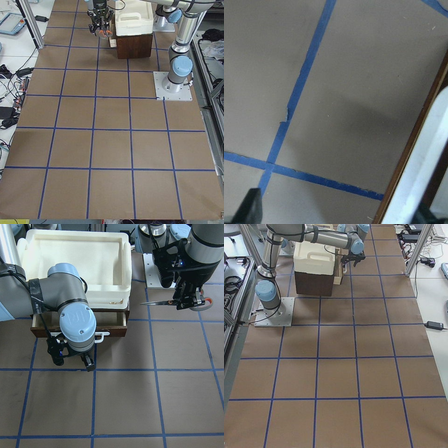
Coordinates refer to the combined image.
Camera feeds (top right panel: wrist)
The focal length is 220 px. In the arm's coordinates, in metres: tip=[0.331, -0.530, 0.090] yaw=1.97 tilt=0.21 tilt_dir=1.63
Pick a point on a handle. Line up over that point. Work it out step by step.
Handle: pixel (436, 154)
Going straight down, the gripper lands at: (305, 150)
Error right in the image ≈ 0.064 m
Error up in the image ≈ 0.035 m
Image right, in the arm's axes = (cos(yaw), sin(yaw)) = (cos(1.97), sin(1.97)) = (-0.389, 0.921)
Image up, in the arm's axes = (-sin(yaw), cos(yaw)) = (-0.921, -0.389)
Move = error right * image right + error up * image up = 0.064 * (-0.389, 0.921) + 0.035 * (-0.921, -0.389) = (-0.057, 0.045) m
New position = tip + move = (0.331, -0.530) + (-0.057, 0.045) = (0.274, -0.485) m
Distance to move = sqrt((-0.057)^2 + 0.045^2) = 0.073 m
Lined up to begin with (within 0.02 m)? 0.073 >= 0.02, so no
